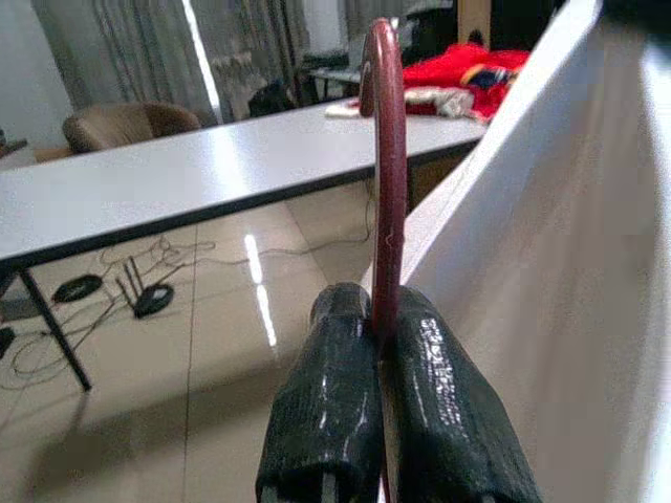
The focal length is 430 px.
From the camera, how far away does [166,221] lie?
2.057ft

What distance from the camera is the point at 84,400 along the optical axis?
3.965 feet

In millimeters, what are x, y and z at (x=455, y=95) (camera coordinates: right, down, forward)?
(255, -343, 924)

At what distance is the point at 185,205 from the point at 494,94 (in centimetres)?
69.9

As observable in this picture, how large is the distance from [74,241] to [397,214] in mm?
648

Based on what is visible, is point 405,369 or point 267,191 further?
point 267,191

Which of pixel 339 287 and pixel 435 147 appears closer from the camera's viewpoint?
pixel 339 287

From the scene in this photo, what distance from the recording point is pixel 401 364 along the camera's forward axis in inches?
2.67

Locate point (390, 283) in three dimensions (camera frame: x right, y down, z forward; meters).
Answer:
(0.009, 0.005, 0.071)

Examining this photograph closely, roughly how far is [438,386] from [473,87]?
1.032m

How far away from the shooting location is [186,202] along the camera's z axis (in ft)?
2.189

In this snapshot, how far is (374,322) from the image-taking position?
7.4 cm

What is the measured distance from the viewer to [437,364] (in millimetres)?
65

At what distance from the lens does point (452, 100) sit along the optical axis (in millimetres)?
921

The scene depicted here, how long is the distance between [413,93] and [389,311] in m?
0.990

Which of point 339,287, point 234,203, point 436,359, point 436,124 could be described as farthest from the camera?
point 436,124

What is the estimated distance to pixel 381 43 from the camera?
0.072 m
